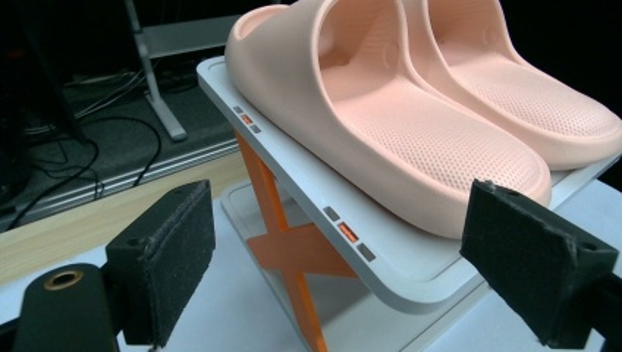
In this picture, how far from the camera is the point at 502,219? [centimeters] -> 8.0 cm
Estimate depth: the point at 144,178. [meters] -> 1.332 m
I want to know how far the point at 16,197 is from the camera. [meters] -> 1.210 m
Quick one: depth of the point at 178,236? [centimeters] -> 7.3 cm
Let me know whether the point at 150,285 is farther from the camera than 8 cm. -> no
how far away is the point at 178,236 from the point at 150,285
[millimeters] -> 13 mm
